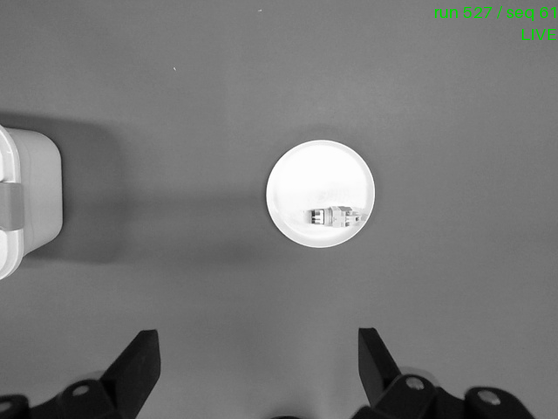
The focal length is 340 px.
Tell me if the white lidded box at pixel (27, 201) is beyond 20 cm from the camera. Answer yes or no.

yes

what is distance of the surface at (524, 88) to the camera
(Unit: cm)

55.1 cm or so.

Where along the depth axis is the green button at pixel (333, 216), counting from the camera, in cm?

About 56.1 cm.

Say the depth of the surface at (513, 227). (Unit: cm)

That's 59.6 cm.

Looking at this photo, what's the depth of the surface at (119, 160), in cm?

Depth: 58.7 cm.

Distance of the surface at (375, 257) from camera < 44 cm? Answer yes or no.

no

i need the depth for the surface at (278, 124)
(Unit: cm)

That's 57.0 cm.

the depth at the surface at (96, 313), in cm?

I'd say 64.3 cm.

